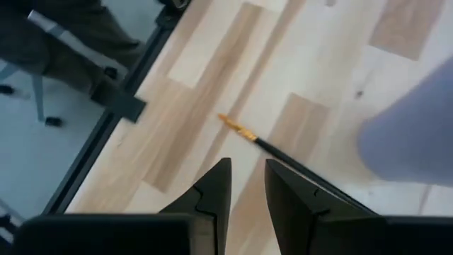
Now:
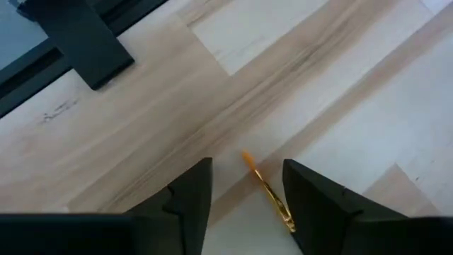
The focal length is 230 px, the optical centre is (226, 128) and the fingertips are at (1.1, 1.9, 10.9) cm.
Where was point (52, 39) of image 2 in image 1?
[108, 107]
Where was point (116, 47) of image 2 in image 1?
[136, 100]
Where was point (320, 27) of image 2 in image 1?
[227, 47]
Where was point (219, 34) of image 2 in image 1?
[180, 72]
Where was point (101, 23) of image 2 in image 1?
[125, 92]
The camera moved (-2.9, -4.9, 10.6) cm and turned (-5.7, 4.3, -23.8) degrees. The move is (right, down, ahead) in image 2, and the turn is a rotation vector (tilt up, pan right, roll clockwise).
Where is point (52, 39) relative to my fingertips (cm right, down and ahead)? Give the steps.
Match in image 1: (108, 107)
Lens distortion: small
Corrected for the turn = (108, 107) rotated by (5.7, -4.3, 23.8) degrees = (107, 30)
Disparity in x = 107 - 52 = 55 px
Pixels from centre = 107 - 226 = -119 px
Depth = (focal length * move right - pixels from centre * move ahead) / disparity = (230 * (-2.9) - (-119) * 10.6) / 55 = (-667 - (-1261.4)) / 55 = 594.4 / 55 = 10.8 cm
Right of the camera = (x - centre x) * depth / focal length = (52 - 226) * 10.8 / 230 = -8.2 cm
Down from the camera = (y - centre y) * depth / focal length = (39 - 128) * 10.8 / 230 = -4.2 cm
From the fingertips = (right, down, depth) - fingertips = (-8.2, -4.2, 10.8) - (1.1, 1.9, 10.9) = (-9.3, -6.1, -0.1) cm
Between the fingers? no
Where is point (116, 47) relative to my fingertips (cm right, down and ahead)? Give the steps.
Match in image 1: (136, 100)
Lens distortion: small
Corrected for the turn = (136, 100) rotated by (5.7, -4.3, 23.8) degrees = (139, 36)
Disparity in x = 139 - 116 = 23 px
Pixels from centre = 139 - 226 = -87 px
Depth = (focal length * move right - pixels from centre * move ahead) / disparity = (230 * (-2.9) - (-87) * 10.6) / 23 = (-667 - (-922.2)) / 23 = 255.2 / 23 = 11.1 cm
Right of the camera = (x - centre x) * depth / focal length = (116 - 226) * 11.1 / 230 = -5.3 cm
Down from the camera = (y - centre y) * depth / focal length = (47 - 128) * 11.1 / 230 = -3.9 cm
From the fingertips = (right, down, depth) - fingertips = (-5.3, -3.9, 11.1) - (1.1, 1.9, 10.9) = (-6.4, -5.8, 0.2) cm
Between the fingers? no
